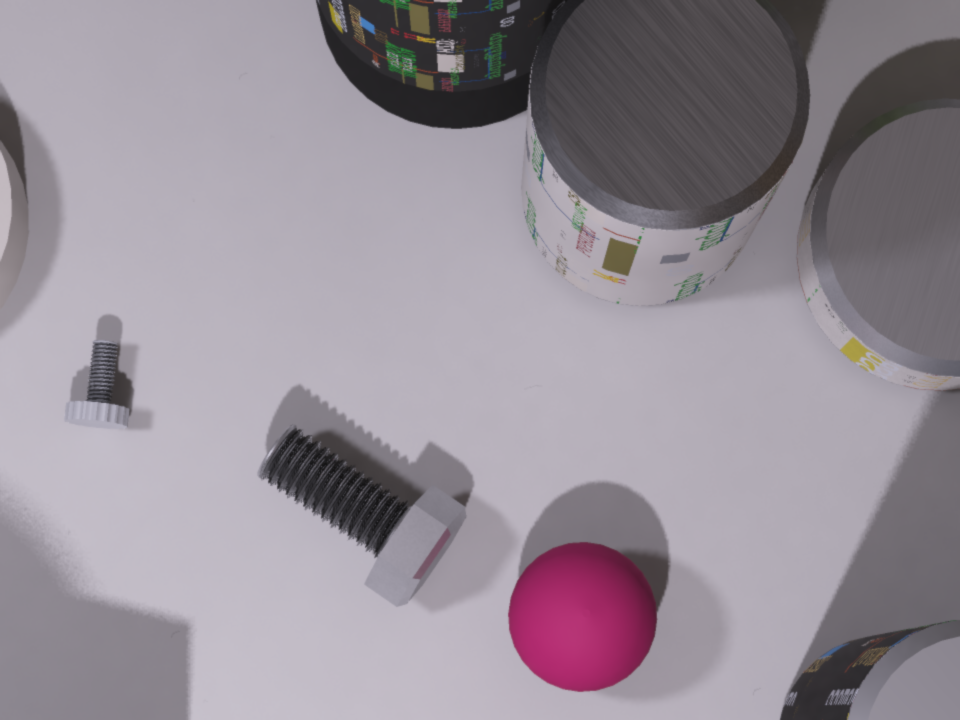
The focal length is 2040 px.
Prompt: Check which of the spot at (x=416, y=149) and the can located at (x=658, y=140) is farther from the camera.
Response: spot at (x=416, y=149)

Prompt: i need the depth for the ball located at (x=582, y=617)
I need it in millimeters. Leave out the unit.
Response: 577

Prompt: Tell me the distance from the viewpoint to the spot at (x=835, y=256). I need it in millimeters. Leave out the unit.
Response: 604

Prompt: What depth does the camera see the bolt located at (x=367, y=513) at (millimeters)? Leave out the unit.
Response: 603

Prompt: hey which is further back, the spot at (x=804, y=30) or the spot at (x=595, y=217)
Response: spot at (x=804, y=30)

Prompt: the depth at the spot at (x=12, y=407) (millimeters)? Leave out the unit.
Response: 631

